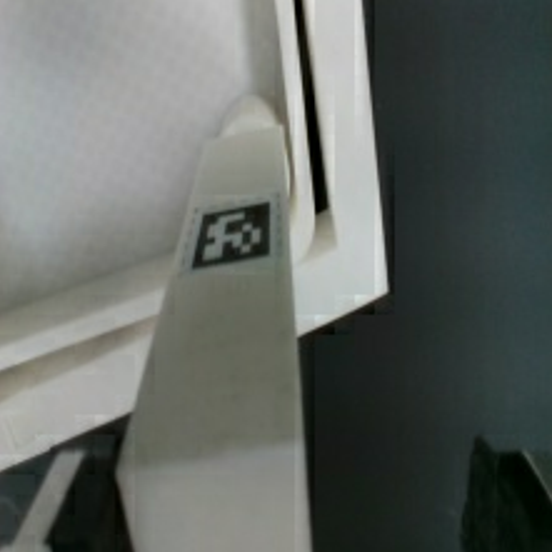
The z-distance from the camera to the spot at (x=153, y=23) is 7.2 inches.
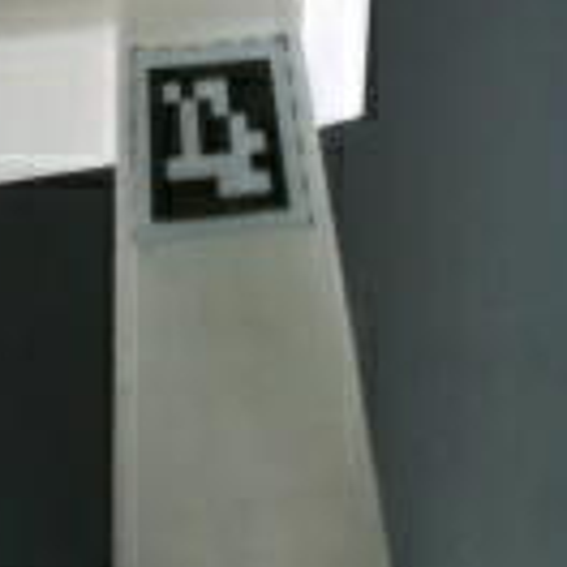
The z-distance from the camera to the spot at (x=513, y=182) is 11.1 inches.
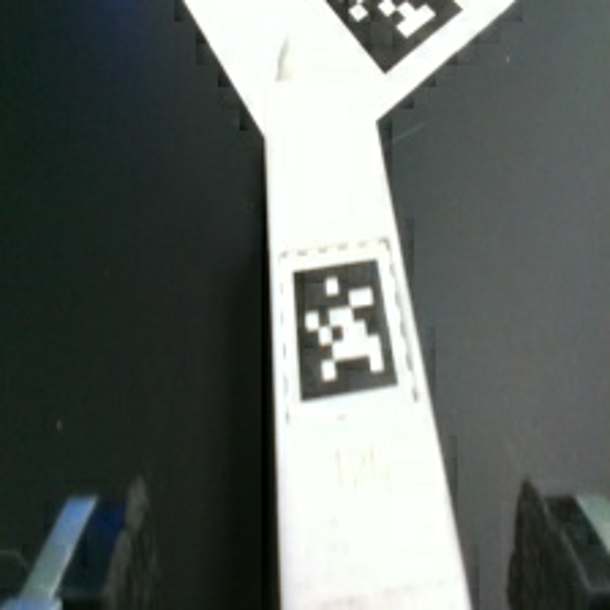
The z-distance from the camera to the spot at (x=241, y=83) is 6.9 inches.
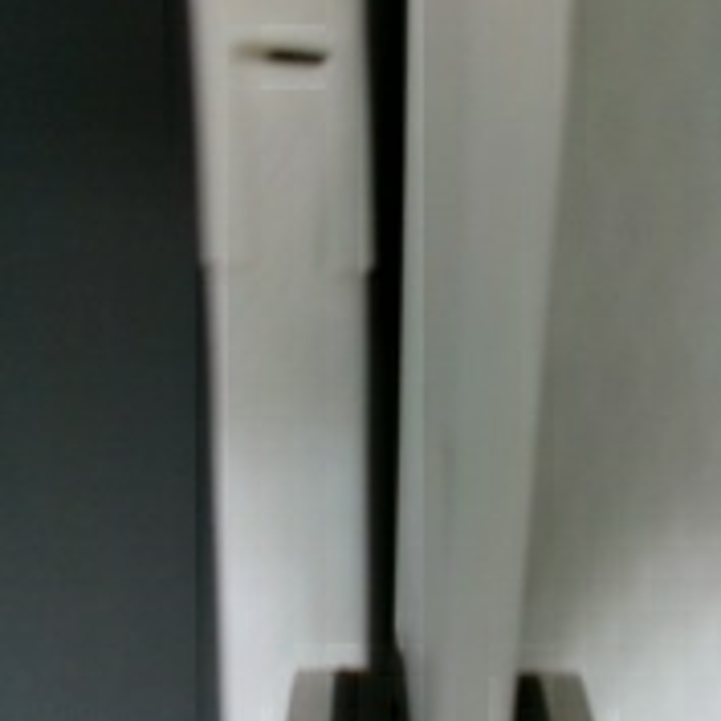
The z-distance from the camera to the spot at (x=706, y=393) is 3.3 inches.
